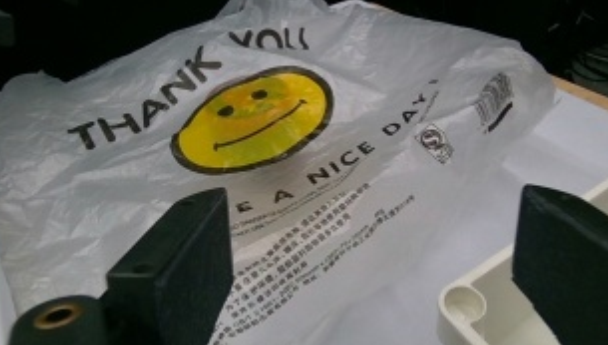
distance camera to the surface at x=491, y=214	30.7 centimeters.
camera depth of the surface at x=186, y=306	7.6 centimeters.
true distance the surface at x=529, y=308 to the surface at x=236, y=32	29.6 centimeters.
